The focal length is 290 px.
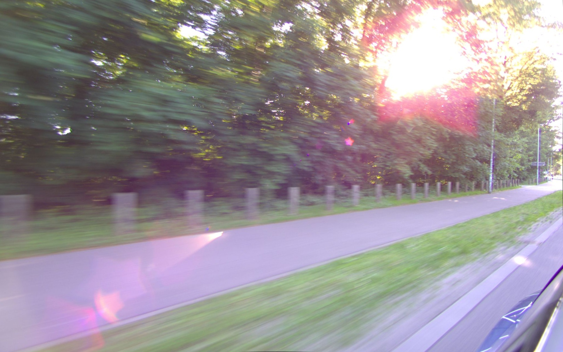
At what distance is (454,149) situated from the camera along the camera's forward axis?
18.2 metres

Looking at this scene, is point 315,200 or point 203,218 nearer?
point 203,218

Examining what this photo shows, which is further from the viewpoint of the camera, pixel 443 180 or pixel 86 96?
pixel 443 180

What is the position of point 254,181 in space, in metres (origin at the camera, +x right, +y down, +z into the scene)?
(-0.83, 0.31, 10.37)

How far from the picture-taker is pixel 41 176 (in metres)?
8.55

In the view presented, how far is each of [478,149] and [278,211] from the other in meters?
17.8

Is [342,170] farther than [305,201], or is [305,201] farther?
[342,170]

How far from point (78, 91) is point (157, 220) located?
4.37m

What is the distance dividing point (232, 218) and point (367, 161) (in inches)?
458

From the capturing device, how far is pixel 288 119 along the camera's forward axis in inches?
411

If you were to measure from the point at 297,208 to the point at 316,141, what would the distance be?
7.32 ft

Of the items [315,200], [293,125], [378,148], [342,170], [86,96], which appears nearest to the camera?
[86,96]

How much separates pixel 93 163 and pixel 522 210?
1458 centimetres

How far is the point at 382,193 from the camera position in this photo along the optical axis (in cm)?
1446

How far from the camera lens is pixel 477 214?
32.9ft

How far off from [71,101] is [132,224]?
10.8ft

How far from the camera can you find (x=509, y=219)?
360 inches

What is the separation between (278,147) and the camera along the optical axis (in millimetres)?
8452

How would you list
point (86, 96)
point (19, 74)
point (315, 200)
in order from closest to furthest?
1. point (19, 74)
2. point (86, 96)
3. point (315, 200)

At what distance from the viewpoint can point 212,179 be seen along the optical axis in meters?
9.36

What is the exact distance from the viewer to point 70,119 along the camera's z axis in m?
6.77

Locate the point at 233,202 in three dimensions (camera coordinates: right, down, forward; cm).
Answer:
(-135, 89, 890)

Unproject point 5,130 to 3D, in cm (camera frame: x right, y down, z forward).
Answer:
(-1074, -159, 1148)
